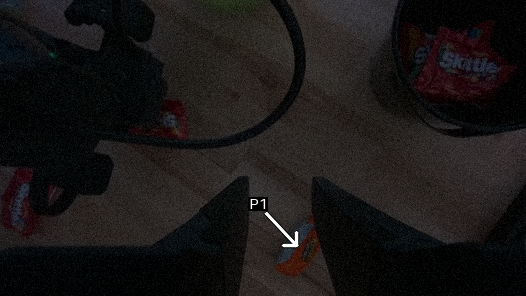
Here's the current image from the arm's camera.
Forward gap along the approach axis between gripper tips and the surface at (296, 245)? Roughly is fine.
6 inches
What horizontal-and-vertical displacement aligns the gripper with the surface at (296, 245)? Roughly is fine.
right by 1 inch; down by 6 inches
